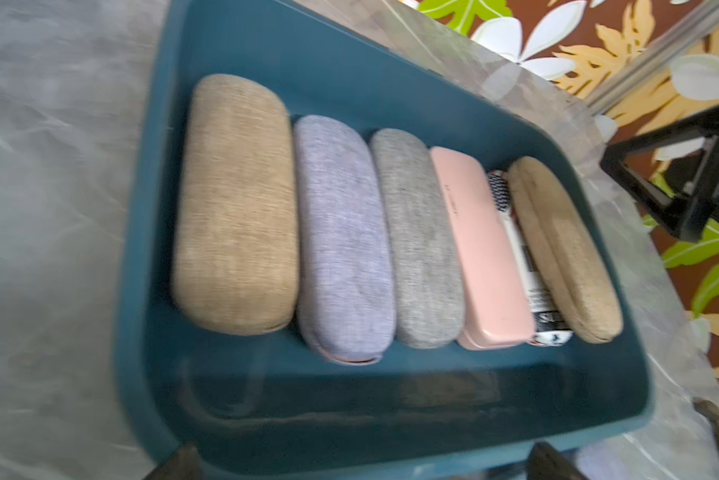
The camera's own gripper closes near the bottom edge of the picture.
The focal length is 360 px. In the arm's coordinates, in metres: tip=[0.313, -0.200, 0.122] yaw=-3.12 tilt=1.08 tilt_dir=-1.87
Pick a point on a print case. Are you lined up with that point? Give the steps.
Print case: pixel (526, 273)
Going straight down, the gripper lands at: (305, 468)
Offset right in the image ~ 0.202 m
Offset up in the image ~ 0.141 m
Image right, in the arm's axes = (cos(yaw), sin(yaw)) = (cos(-3.12), sin(-3.12)) = (-1.000, -0.022)
Image up, in the arm's axes = (-sin(yaw), cos(yaw)) = (0.022, -1.000)
Move = offset right * image right + offset up * image up = 0.202 * (-1.000, -0.022) + 0.141 * (0.022, -1.000) = (-0.199, -0.145) m
Target = tip + move = (0.313, -0.200) + (-0.199, -0.145) = (0.114, -0.345) m
Distance to move = sqrt((-0.199)**2 + (-0.145)**2) = 0.246 m
Lined up (within 0.02 m)? 0.246 >= 0.02, so no
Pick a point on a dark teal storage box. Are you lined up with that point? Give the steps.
Dark teal storage box: pixel (163, 168)
Going straight down, the gripper lands at: (305, 468)
Offset right in the image ~ -0.069 m
Offset up in the image ~ 0.097 m
Image right, in the arm's axes = (cos(yaw), sin(yaw)) = (cos(-3.12), sin(-3.12)) = (-1.000, -0.022)
Image up, in the arm's axes = (-sin(yaw), cos(yaw)) = (0.022, -1.000)
Move = offset right * image right + offset up * image up = -0.069 * (-1.000, -0.022) + 0.097 * (0.022, -1.000) = (0.071, -0.095) m
Target = tip + move = (0.313, -0.200) + (0.071, -0.095) = (0.384, -0.295) m
Distance to move = sqrt(0.071**2 + (-0.095)**2) = 0.119 m
Lined up (within 0.02 m)? 0.119 >= 0.02, so no
